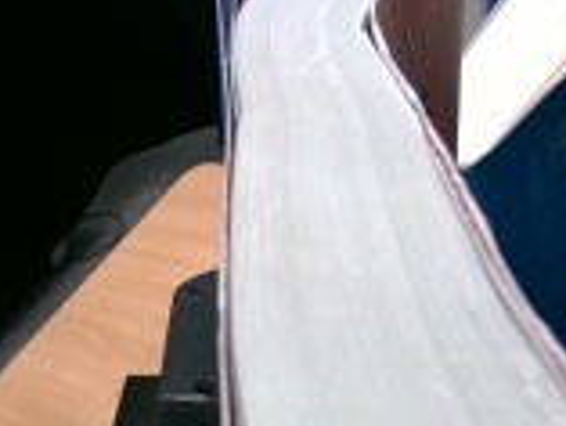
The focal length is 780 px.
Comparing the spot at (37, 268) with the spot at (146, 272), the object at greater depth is the spot at (37, 268).
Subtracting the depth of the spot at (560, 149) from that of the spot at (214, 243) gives 44.7 centimetres.
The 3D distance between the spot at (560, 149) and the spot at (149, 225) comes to 56.8 centimetres.
